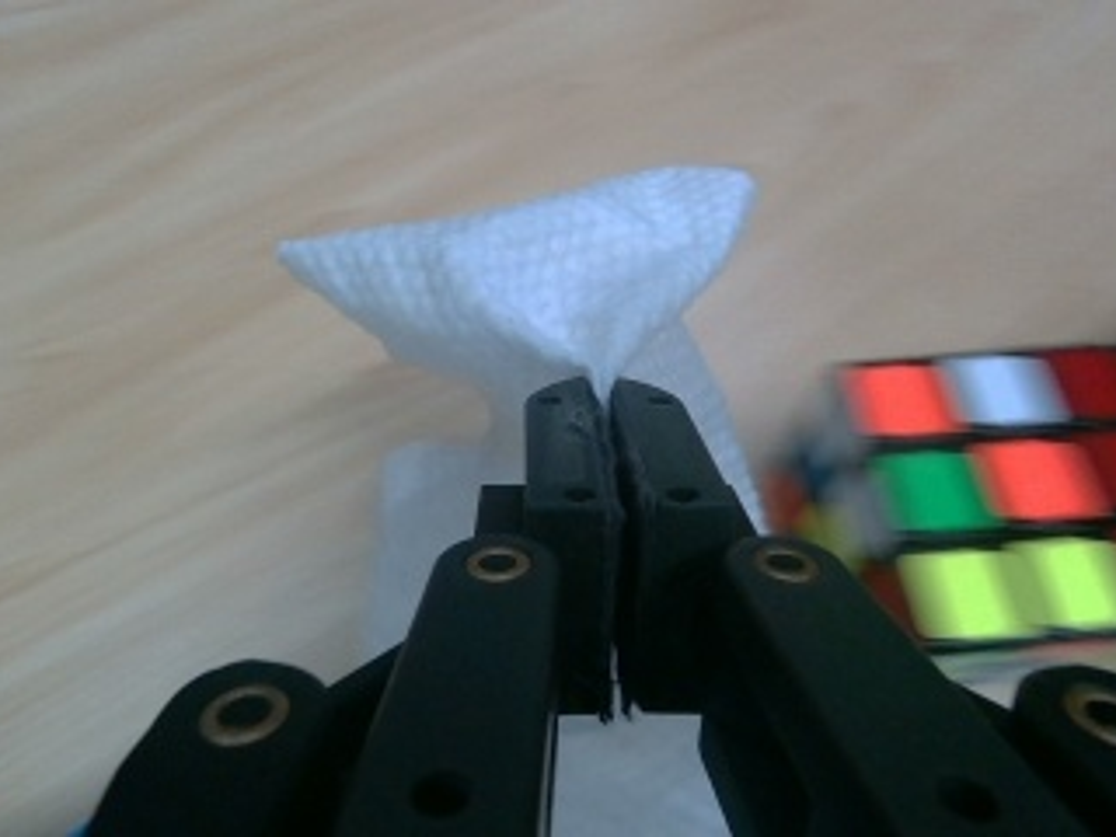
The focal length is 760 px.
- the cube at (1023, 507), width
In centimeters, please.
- ~2.0 cm
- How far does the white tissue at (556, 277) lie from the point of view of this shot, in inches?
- ~4.3 in
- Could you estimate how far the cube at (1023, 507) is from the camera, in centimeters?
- ~13.2 cm
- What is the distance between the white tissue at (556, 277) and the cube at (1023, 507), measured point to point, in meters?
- ~0.094 m
